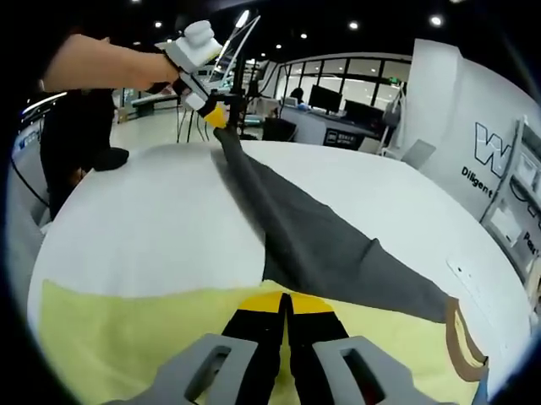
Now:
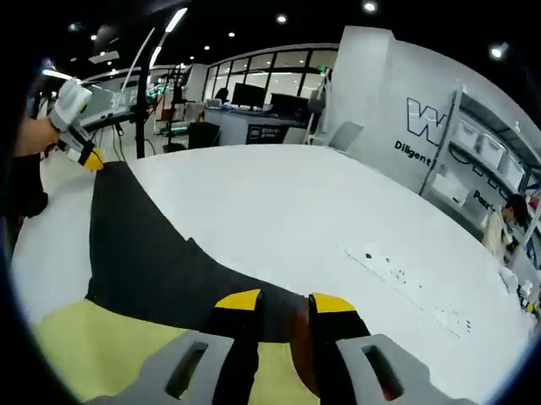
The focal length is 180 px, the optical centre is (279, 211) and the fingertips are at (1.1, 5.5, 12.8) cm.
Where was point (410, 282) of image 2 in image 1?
[482, 298]
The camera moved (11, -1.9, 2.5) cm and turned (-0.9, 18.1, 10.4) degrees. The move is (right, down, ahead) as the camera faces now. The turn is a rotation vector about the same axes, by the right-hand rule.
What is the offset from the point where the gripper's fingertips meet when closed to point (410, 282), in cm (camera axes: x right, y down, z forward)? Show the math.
In image 1: (482, 298)
Lens distortion: too large to triangulate
Depth ≈ 18.3 cm
Right of the camera ≈ 17.9 cm
Down from the camera ≈ 9.7 cm
Offset = (right, down, depth) - fingertips = (17.9, 9.7, 18.3) - (1.1, 5.5, 12.8) = (16.8, 4.2, 5.5) cm
Between the fingers? no
